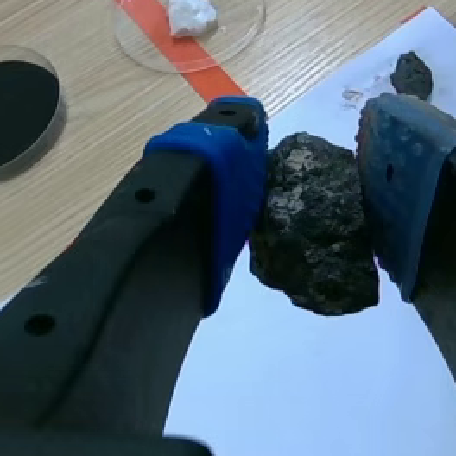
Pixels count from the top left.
Query: will need to grip the mineral, how wide is it
Result: 22 millimeters
Query: Need to know how long the mineral is before moving on.
Result: 37 millimeters
